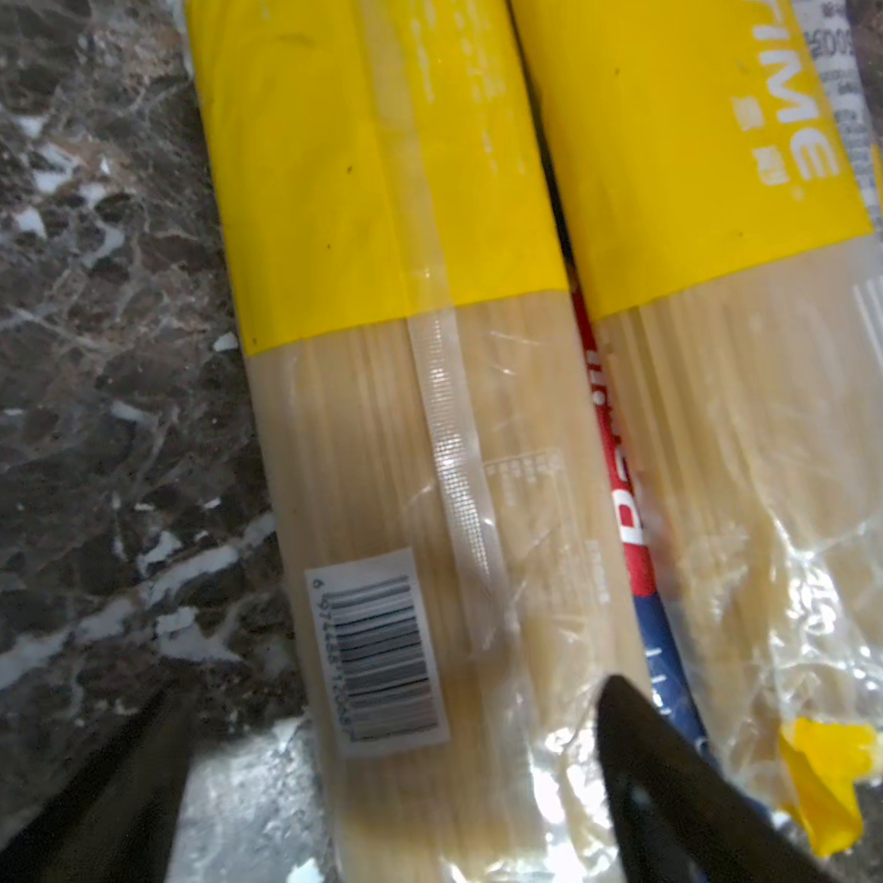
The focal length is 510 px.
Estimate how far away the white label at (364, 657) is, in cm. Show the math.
Physical size ≈ 2.4 cm
Edge pixels: (322, 666), (431, 644)
Apparent size = √((431 - 322)² + (666 - 644)²) = 111 px
Depth = focal length · physical size / apparent size = 510 · 2.4 / 111 = 11.0 cm
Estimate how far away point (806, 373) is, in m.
0.119
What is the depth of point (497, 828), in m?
0.105
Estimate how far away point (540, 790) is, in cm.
10.6
